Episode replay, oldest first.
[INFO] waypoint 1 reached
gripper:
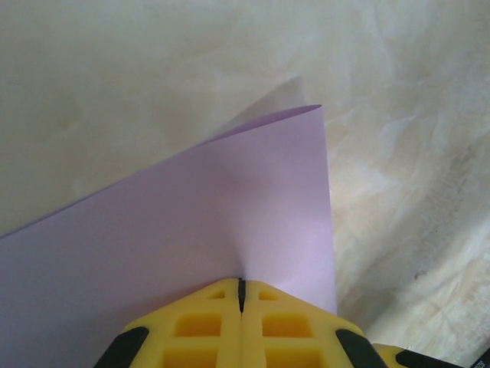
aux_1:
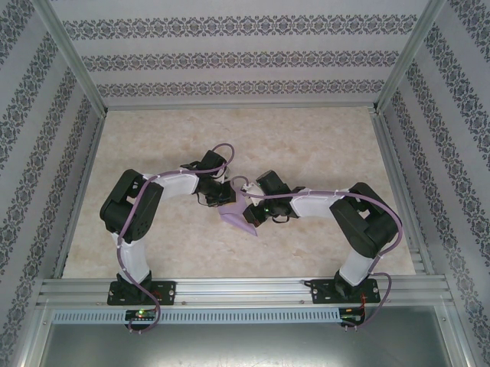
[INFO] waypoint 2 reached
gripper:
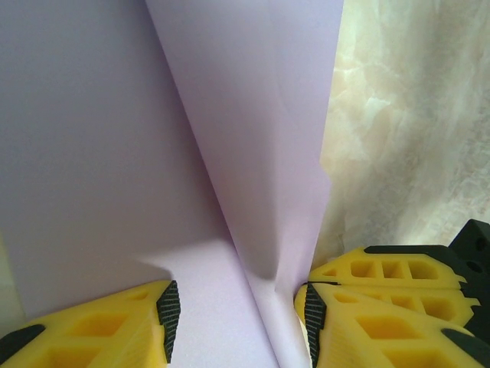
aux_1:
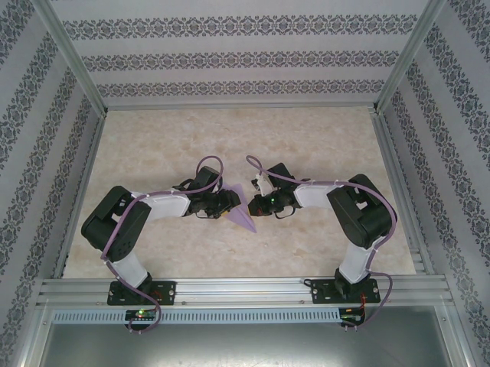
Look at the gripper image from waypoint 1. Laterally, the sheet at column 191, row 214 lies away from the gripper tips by 1.3 centimeters to the left.
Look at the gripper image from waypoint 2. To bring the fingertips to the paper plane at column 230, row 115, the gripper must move 0.4 centimeters to the left, 5.2 centimeters up and 1.7 centimeters forward.
